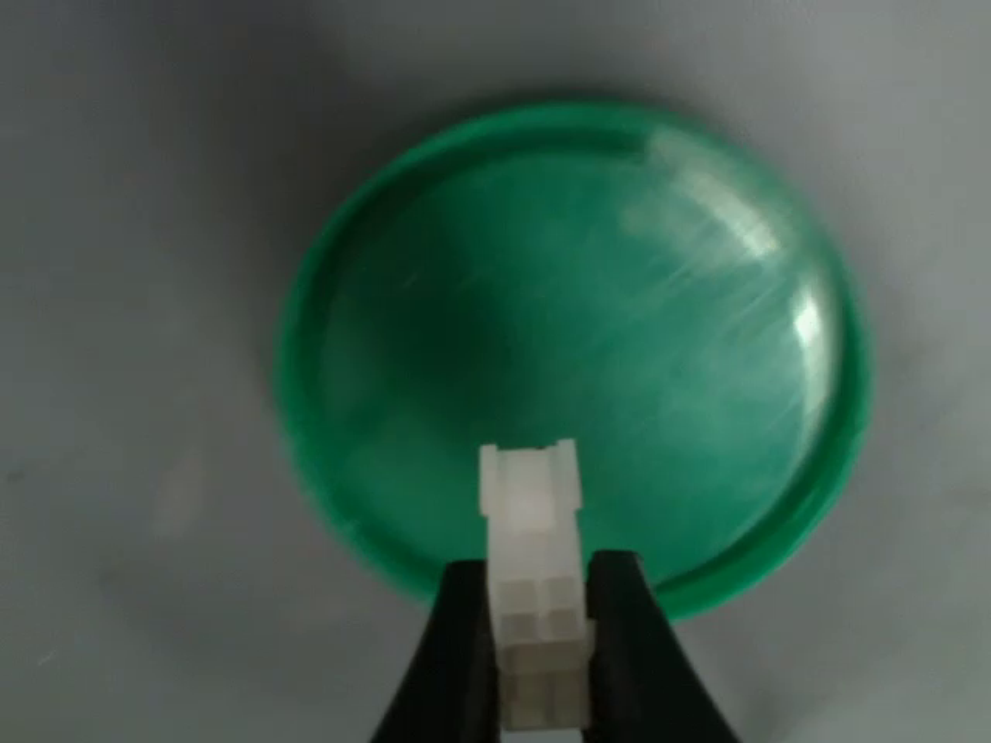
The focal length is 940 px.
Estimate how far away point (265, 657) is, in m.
0.174
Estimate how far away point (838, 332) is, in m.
0.129
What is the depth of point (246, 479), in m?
0.154
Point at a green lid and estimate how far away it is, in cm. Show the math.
Position in the image: (573, 341)
Edge pixels: (284, 327), (871, 382)
Size in pixels = √((871 - 284)² + (382 - 327)²) = 590 px
Real size ≈ 8.2 cm
Depth = focal length · real size / size in pixels = 940 · 8.2 / 590 = 13.1 cm
